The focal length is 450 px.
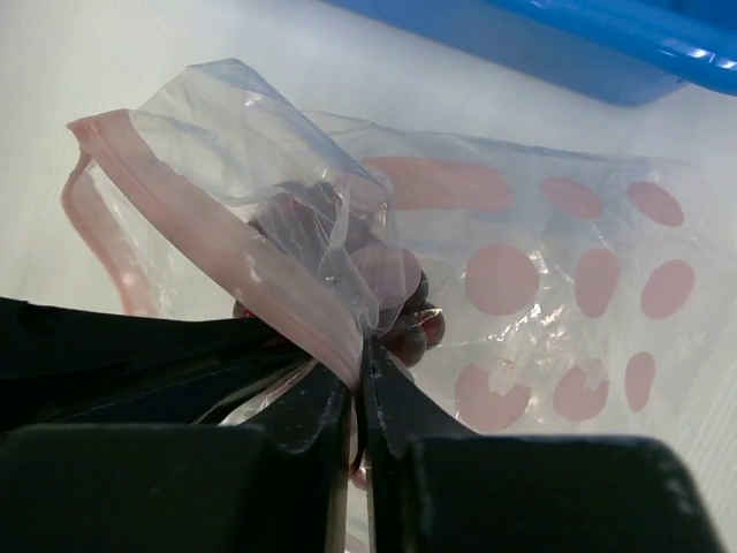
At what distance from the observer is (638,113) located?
0.27 m

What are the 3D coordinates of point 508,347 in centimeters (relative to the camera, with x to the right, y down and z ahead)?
(8.8, 4.2, 28.3)

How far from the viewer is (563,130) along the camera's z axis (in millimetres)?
280

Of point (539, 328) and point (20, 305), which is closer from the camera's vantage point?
point (20, 305)

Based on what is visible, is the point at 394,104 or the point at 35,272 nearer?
the point at 394,104

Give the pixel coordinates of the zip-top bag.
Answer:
[554, 287]

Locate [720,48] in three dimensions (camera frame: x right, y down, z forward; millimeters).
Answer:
(121, -80, 154)

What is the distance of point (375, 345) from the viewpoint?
13.1 cm

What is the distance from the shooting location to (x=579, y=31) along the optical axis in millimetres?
164

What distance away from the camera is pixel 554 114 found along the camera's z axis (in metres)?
0.28

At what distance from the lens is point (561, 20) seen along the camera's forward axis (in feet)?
0.54

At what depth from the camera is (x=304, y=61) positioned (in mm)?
308

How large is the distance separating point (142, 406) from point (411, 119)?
0.25 meters

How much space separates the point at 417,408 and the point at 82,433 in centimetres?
6.2

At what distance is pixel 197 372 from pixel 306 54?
0.26 m

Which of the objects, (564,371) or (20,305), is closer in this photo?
(20,305)

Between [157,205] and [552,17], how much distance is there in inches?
6.05

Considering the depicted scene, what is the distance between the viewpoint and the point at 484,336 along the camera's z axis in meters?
0.28
